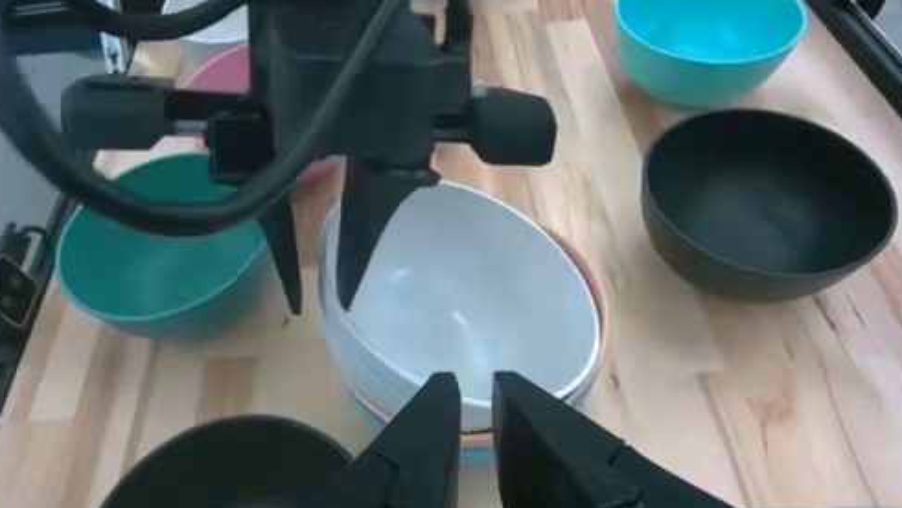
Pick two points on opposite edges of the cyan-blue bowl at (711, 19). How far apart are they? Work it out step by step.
Physical span ≈ 14.3 cm
Opposite edges: (619, 35), (801, 35)
Span in pixels = 801 − 619 = 182 px
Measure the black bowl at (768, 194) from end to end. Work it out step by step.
Physical span ≈ 15.2 cm
Opposite edges: (643, 206), (895, 206)
Span in pixels = 895 − 643 = 252 px
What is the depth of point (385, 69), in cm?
17.2
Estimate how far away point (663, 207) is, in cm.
42.8
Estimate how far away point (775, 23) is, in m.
0.50
